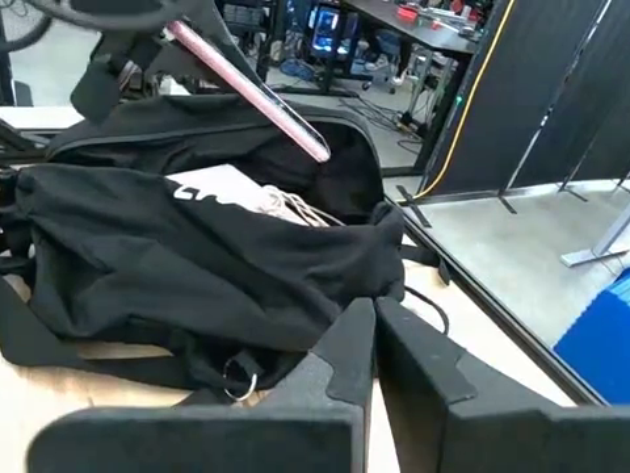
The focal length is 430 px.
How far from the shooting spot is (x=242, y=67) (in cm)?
33.0

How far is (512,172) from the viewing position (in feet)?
9.636

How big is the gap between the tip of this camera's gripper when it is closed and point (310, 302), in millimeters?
265

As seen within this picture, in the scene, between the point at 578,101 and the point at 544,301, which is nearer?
the point at 544,301

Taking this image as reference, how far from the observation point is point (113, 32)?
0.288 m

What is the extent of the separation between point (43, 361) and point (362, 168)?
0.384 meters

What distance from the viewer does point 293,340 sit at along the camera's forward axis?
1.225 feet

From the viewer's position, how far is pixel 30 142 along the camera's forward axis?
0.609 metres

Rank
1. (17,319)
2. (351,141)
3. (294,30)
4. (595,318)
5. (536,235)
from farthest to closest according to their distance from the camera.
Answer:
(294,30) > (536,235) > (595,318) > (351,141) > (17,319)

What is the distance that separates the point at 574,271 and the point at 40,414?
2772 mm

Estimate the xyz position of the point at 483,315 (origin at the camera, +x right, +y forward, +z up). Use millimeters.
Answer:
(234, 576, -110)

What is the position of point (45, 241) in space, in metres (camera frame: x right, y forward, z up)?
(-0.260, 0.415, -0.005)

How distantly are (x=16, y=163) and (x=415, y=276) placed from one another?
58.9 cm

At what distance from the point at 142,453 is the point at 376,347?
0.192ft

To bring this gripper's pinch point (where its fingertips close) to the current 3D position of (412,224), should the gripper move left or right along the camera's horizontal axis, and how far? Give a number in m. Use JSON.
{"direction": "right", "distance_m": 0.148}

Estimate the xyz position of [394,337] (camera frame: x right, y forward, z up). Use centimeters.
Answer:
(1.6, 8.2, -2.0)

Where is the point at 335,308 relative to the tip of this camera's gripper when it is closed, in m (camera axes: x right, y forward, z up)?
(0.004, 0.269, -0.045)

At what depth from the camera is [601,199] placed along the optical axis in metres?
3.488

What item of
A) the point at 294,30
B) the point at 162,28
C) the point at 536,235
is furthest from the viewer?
the point at 294,30

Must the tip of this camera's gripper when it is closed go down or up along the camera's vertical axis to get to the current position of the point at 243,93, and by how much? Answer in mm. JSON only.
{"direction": "up", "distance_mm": 129}

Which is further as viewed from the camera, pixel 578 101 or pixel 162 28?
pixel 578 101

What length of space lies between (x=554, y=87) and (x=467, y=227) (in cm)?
102.9

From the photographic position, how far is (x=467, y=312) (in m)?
0.576

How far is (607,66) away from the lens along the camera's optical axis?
8.780 ft

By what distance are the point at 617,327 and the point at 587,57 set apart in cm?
197.3

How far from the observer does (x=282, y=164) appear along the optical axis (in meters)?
0.556
